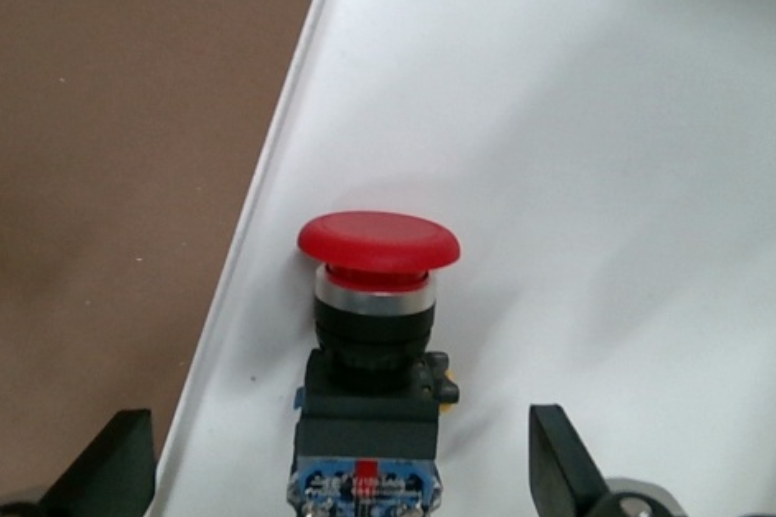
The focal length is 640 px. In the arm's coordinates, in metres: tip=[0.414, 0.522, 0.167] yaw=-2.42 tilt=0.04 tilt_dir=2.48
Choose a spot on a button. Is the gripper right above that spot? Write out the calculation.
Button: at (371, 364)
Going straight down, the gripper lands at: (340, 417)
Gap right in the picture ≈ 0.009 m
Gap up in the picture ≈ 0.019 m
Picture right, in the arm's axes = (cos(yaw), sin(yaw)) = (cos(-2.42), sin(-2.42)) = (-0.751, -0.661)
Picture up, in the arm's axes = (-sin(yaw), cos(yaw)) = (0.661, -0.751)
Move = gap right × picture right + gap up × picture up = 0.009 × (-0.751, -0.661) + 0.019 × (0.661, -0.751) = (0.006, -0.020) m
New position = tip + move = (0.414, 0.522) + (0.006, -0.020) = (0.420, 0.502) m
Length of the move = √(0.006² + (-0.020)²) = 0.021 m
Lined up (within 0.02 m)? 0.021 ≥ 0.02, so no
